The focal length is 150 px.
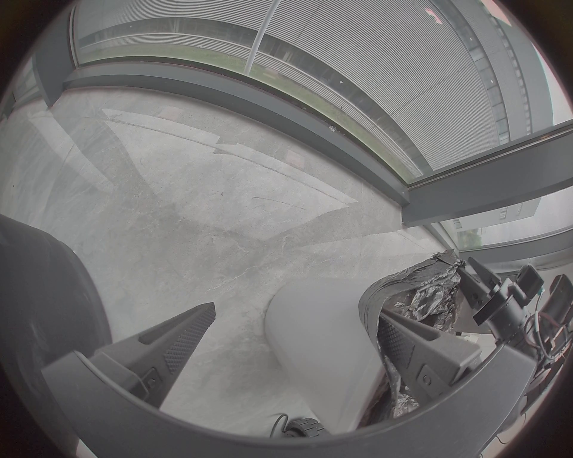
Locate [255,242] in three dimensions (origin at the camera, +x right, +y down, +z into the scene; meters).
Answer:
(-0.059, 0.027, 0.283)

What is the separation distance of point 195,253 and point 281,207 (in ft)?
0.611

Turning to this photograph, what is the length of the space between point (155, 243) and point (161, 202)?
70mm

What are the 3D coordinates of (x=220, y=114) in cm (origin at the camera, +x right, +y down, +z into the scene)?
(-15.0, -25.7, 28.3)

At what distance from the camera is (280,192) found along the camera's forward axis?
0.320 meters

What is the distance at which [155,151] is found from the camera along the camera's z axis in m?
0.215

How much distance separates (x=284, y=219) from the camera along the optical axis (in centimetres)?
31.5

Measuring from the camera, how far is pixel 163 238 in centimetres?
21.6

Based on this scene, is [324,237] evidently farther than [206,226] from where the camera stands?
Yes

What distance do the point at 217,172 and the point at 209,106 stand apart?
17.6 centimetres

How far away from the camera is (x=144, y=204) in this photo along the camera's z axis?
0.205 metres

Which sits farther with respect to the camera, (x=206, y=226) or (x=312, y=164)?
(x=312, y=164)

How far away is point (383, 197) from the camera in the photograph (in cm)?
48.9

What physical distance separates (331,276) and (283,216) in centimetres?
17.7

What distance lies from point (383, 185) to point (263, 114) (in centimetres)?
42.0

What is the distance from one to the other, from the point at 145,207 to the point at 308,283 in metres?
0.337

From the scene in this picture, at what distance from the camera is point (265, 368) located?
0.810 ft

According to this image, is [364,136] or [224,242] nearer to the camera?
[224,242]

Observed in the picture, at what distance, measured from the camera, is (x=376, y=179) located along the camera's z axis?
0.443 metres

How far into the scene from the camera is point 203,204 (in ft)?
0.826

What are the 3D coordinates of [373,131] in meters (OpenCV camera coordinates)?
(0.255, -0.288, 0.374)
